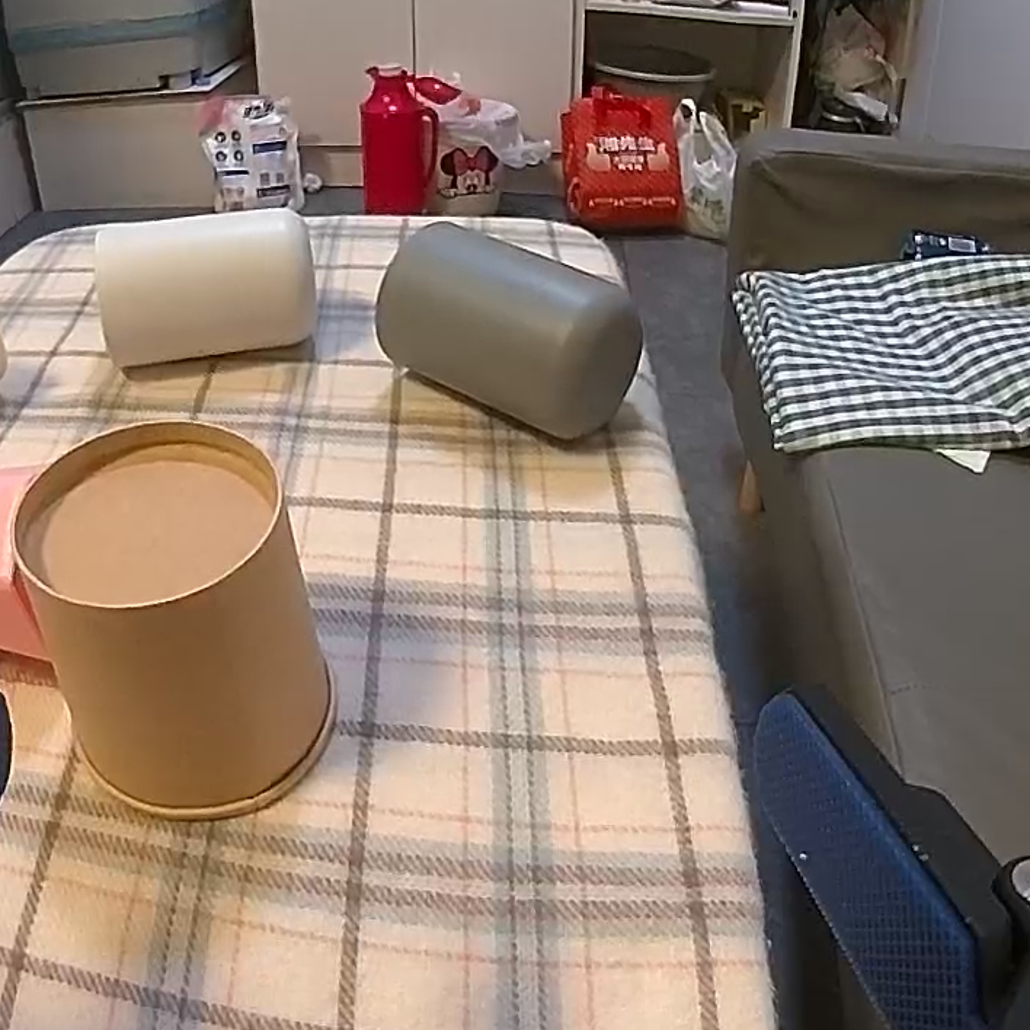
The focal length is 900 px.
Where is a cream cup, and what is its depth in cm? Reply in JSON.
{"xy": [207, 288], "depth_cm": 41.5}
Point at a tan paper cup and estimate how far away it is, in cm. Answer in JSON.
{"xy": [178, 620], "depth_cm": 20.5}
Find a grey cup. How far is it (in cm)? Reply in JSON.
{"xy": [512, 346], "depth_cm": 36.7}
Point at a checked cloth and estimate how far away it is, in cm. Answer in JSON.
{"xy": [985, 351], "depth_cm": 72.2}
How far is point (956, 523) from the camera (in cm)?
61.0
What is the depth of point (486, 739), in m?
0.266
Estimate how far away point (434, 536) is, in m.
0.343
